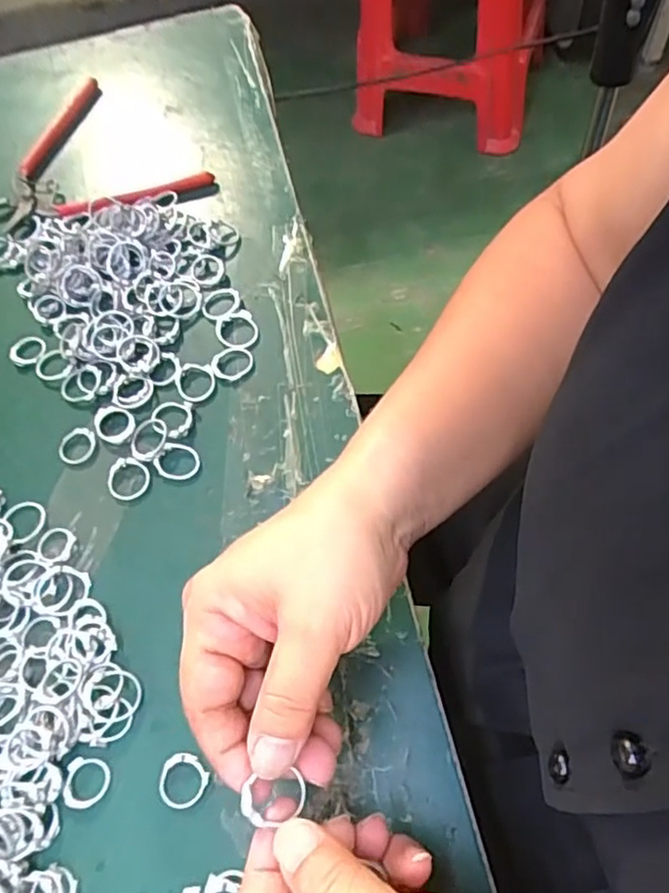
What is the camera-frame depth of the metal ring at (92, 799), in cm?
27.5
